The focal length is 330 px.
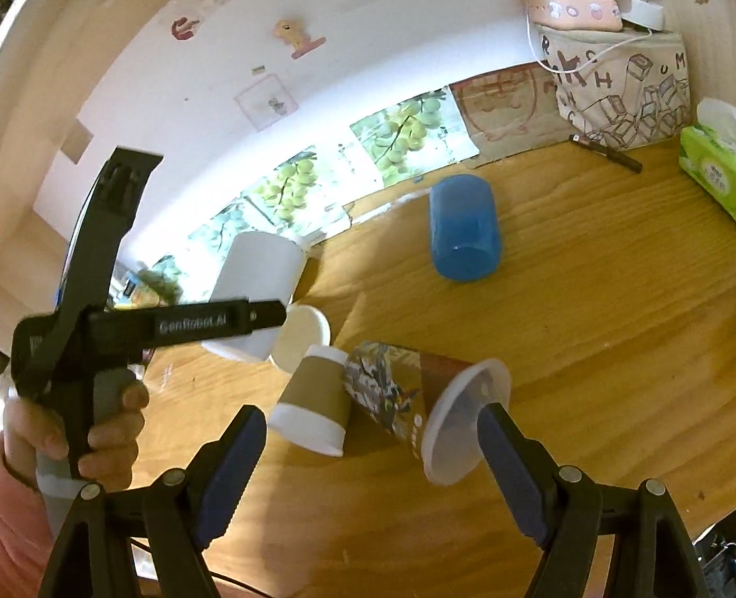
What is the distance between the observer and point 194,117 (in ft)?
1.234

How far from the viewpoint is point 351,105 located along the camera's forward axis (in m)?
0.397

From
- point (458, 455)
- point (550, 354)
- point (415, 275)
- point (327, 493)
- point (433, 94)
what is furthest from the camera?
point (433, 94)

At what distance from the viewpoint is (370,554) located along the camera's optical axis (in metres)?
0.200

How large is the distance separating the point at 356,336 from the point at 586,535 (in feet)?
0.971

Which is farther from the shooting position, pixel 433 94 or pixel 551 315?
pixel 433 94

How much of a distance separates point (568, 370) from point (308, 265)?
348 mm

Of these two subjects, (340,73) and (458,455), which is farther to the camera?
(340,73)

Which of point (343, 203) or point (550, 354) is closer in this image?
point (550, 354)

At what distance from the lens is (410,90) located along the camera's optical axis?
1.256 ft

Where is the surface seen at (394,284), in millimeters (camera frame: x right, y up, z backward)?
(28, 15, -351)

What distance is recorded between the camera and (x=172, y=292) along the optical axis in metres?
0.645

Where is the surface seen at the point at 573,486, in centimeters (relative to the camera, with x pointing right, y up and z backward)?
(5.4, -4.8, -6.2)

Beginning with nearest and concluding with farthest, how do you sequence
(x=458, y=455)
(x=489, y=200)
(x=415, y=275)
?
(x=458, y=455), (x=489, y=200), (x=415, y=275)

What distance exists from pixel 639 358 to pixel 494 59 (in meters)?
0.410

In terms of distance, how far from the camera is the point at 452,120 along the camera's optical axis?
0.416m

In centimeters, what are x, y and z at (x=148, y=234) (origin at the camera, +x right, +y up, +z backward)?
(-42.7, 13.4, -52.3)

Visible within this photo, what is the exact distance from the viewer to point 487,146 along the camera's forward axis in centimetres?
40.9

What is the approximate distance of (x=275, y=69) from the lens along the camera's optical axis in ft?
1.130

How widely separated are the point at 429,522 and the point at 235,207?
0.523 meters

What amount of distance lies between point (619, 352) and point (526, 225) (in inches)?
6.48

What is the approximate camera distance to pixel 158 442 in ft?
1.355

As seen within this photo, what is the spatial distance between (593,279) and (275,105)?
44.0cm
